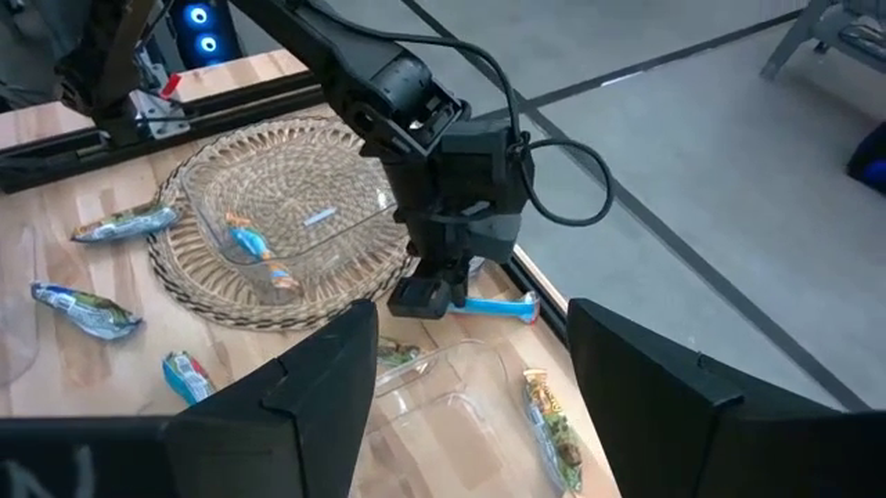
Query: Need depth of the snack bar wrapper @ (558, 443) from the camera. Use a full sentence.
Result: The camera sees the snack bar wrapper @ (558, 443) at a depth of 0.450 m.
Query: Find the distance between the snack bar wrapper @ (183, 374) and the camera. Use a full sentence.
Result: Measured from the camera, the snack bar wrapper @ (183, 374) is 0.454 m away.
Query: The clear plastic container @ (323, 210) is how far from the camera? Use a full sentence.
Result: The camera is separated from the clear plastic container @ (323, 210) by 0.622 m.
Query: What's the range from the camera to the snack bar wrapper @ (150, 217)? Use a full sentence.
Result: The snack bar wrapper @ (150, 217) lies at roughly 0.569 m from the camera.
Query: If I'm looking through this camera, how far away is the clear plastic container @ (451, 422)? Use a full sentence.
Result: The picture puts the clear plastic container @ (451, 422) at a depth of 0.472 m.
